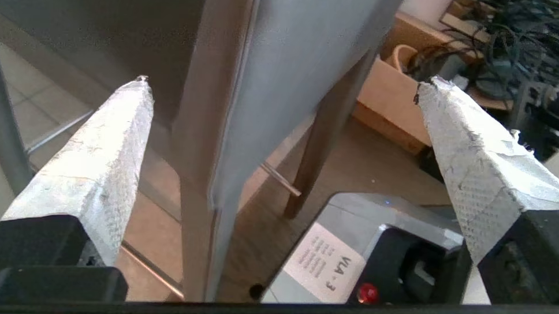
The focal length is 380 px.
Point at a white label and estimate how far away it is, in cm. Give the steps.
Position in the image: (323, 265)
Edge pixels: (298, 246), (353, 287)
Span in the image = sqrt((353 - 298)^2 + (287 - 246)^2) = 69 px
True span ≈ 9.9 cm
Depth = focal length * true span / span in the image = 380 * 9.9 / 69 = 54.5 cm
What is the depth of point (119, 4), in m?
0.356
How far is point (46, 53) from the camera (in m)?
0.305
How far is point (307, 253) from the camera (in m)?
0.580
